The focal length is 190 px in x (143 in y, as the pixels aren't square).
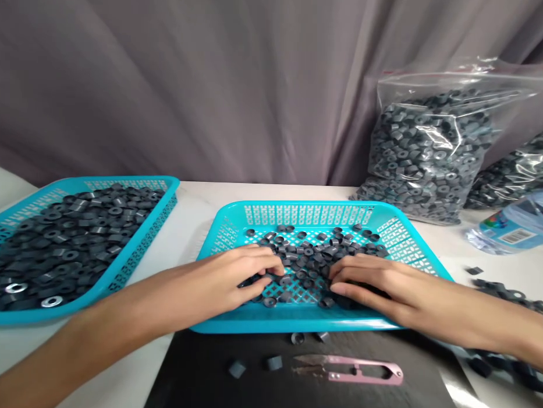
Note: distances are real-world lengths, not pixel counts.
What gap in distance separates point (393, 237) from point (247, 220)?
0.775 feet

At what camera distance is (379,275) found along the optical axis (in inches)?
6.30

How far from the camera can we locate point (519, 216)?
21.7 centimetres

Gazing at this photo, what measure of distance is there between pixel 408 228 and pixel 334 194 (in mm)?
199

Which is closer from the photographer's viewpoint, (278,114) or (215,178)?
(278,114)

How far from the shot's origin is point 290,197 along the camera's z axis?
0.422 m

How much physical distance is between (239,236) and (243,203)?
73 mm

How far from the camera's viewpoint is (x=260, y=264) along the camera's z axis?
184 millimetres

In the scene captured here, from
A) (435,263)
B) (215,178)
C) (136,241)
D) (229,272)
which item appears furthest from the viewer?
(215,178)

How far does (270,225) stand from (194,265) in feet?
0.539

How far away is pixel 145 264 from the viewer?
283 millimetres

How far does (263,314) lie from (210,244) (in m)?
0.119

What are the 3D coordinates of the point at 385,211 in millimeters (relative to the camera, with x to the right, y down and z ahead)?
(185, 16, 280)

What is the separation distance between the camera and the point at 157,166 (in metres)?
0.437

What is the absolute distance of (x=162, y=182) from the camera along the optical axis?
37.7cm

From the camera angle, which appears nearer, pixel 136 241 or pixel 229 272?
pixel 229 272

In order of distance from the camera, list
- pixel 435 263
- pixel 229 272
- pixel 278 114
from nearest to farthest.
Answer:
pixel 229 272 → pixel 435 263 → pixel 278 114

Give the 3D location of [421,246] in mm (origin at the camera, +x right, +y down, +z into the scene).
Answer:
(193, 73, 216)

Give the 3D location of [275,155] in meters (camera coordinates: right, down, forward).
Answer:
(0.009, -0.125, 0.363)

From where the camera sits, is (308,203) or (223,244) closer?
(223,244)

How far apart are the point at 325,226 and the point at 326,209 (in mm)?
44

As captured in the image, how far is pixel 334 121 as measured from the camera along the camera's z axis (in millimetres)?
291

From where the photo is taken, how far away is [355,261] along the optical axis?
192 millimetres
